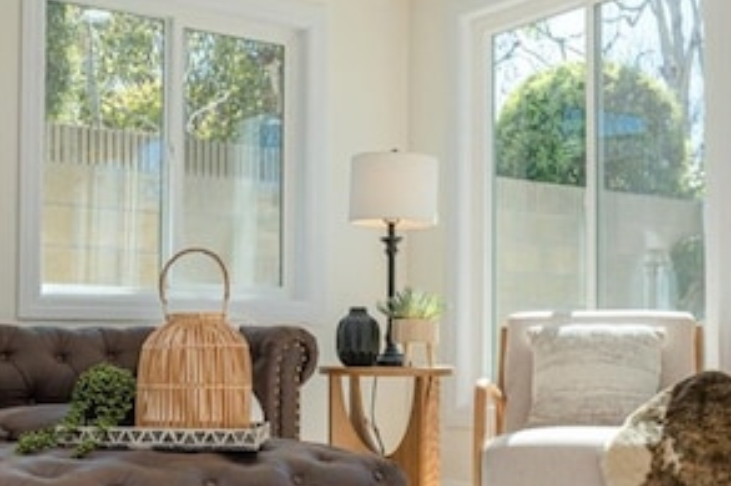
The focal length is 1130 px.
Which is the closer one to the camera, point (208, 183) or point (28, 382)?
point (28, 382)

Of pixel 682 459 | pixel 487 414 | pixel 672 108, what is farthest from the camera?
pixel 672 108

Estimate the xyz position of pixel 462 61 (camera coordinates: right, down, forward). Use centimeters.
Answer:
(44, -83, 527)

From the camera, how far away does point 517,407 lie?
154 inches

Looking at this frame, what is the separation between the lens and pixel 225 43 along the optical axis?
510cm

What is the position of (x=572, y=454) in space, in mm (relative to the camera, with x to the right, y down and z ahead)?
(570, 587, 3126)

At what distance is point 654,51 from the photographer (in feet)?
14.8

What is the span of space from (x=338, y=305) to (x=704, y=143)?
5.89 ft

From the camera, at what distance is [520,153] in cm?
506

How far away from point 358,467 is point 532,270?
8.70 ft

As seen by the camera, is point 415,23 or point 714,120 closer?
point 714,120

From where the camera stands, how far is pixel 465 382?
16.7ft

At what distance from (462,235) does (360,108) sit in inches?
30.7

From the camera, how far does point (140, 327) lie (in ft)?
13.8

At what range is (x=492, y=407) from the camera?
3669mm

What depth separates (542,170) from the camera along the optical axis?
195 inches

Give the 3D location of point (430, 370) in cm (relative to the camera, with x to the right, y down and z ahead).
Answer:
(23, 47, 412)

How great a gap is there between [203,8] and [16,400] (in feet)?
6.58

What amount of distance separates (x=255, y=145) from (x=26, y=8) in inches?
47.6

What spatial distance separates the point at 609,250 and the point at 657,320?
0.71 m

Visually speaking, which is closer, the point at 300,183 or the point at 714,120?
the point at 714,120

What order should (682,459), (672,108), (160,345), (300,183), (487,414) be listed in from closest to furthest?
(160,345) → (682,459) → (487,414) → (672,108) → (300,183)

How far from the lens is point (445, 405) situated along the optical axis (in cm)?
517
